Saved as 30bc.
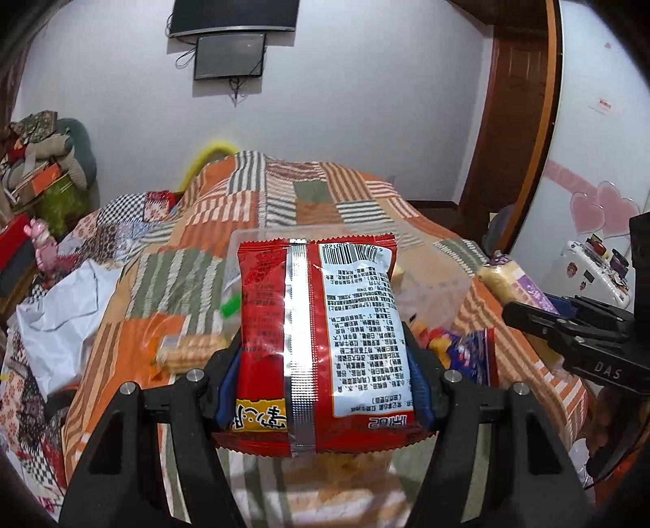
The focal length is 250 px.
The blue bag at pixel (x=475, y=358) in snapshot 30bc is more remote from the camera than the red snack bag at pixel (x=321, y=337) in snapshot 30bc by 10.3 cm.
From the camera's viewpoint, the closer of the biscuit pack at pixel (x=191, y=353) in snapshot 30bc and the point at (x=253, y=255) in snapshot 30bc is the point at (x=253, y=255) in snapshot 30bc.
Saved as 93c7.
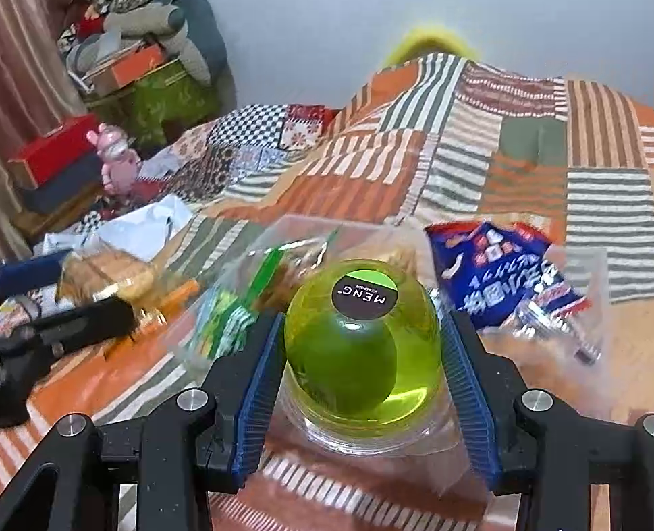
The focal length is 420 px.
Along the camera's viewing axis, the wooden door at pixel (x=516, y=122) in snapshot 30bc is 132.4 cm out.
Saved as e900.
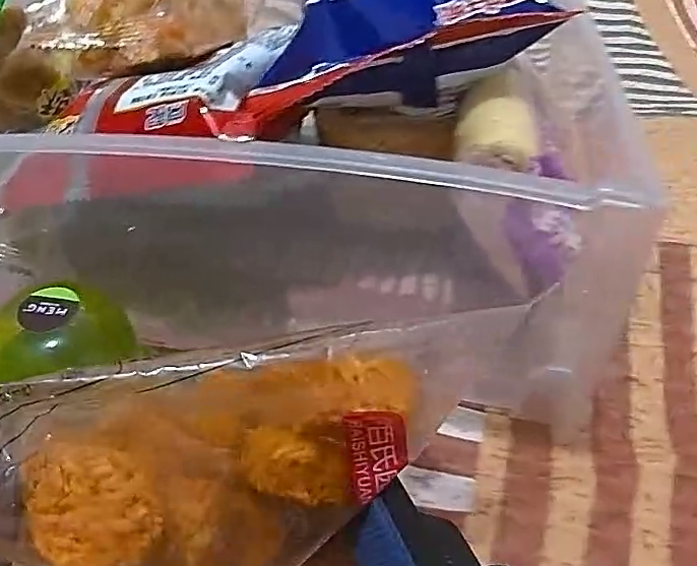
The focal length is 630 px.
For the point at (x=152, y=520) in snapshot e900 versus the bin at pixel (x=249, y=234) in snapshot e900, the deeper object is the bin at pixel (x=249, y=234) in snapshot e900.
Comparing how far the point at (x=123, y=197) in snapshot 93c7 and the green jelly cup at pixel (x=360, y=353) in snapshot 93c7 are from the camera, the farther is the point at (x=123, y=197) in snapshot 93c7.
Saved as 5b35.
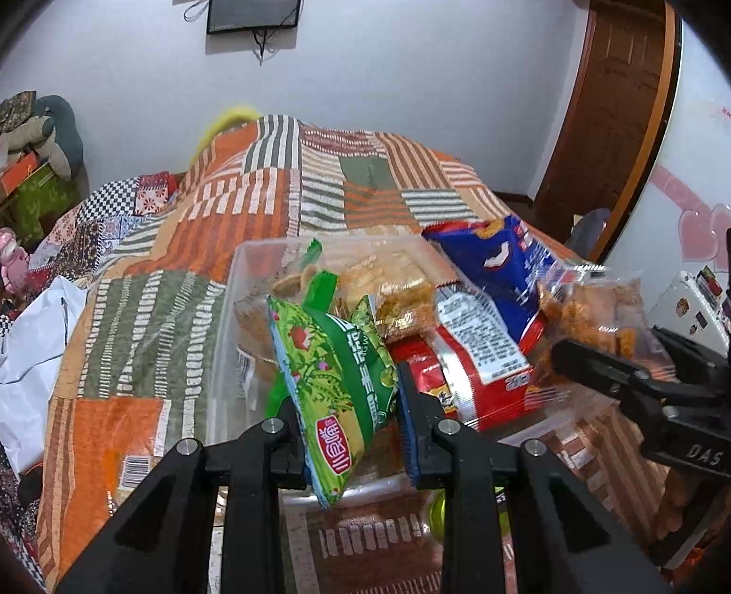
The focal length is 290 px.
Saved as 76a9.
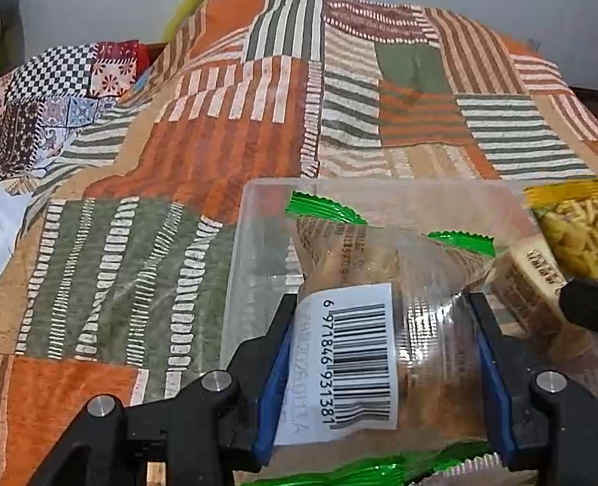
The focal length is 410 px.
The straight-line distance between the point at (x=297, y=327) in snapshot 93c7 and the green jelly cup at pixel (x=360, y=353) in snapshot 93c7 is 1.9 cm.
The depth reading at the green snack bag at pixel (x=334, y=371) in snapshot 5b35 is 8.3 cm.
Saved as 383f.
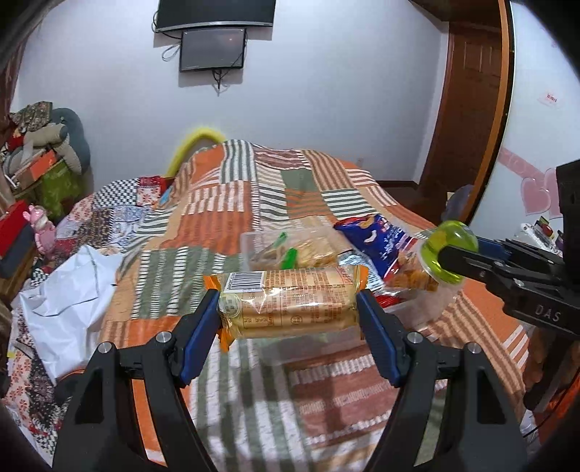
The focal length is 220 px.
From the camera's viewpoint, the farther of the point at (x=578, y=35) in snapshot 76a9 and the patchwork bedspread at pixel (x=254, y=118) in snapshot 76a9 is the point at (x=578, y=35) in snapshot 76a9.
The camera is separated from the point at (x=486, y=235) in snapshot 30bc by 163.1 cm.
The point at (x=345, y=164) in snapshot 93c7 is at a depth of 57.5 cm.
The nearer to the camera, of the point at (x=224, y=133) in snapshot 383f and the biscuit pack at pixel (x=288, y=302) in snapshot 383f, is the biscuit pack at pixel (x=288, y=302) in snapshot 383f.
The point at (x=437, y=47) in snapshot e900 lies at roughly 16.2 cm from the camera.
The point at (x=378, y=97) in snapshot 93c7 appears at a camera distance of 76.8 cm.
